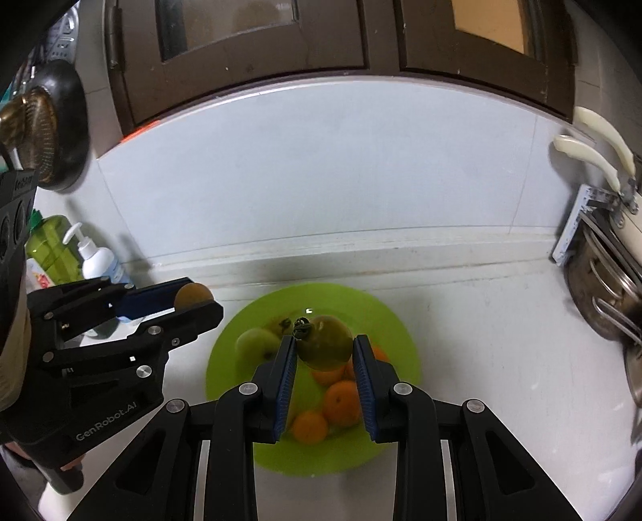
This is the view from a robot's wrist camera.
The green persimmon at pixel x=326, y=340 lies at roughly 4.4in from the camera.
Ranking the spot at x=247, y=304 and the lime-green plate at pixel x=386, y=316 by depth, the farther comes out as the spot at x=247, y=304.
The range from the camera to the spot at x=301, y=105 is 8.1in.
